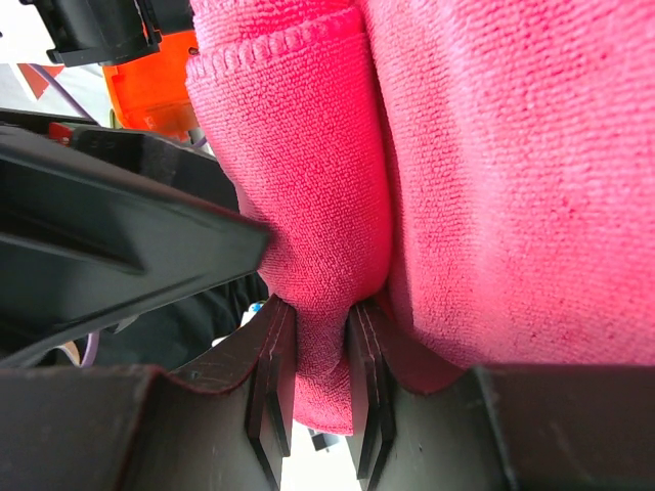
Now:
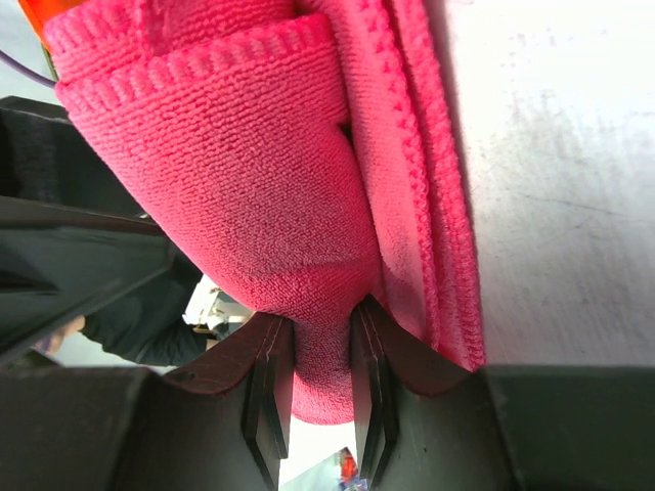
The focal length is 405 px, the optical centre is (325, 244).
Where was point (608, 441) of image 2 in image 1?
on the gripper
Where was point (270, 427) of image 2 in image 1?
on the gripper
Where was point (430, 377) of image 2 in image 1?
on the gripper
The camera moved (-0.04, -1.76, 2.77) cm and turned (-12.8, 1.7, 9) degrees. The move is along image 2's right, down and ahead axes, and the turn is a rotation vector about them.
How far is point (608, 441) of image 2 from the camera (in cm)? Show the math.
Same point in image 1: it moves with the camera, so can't triangulate
Estimated depth ~ 2.9 cm
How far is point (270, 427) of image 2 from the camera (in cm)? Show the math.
Same point in image 1: it moves with the camera, so can't triangulate
Estimated depth ~ 8.4 cm
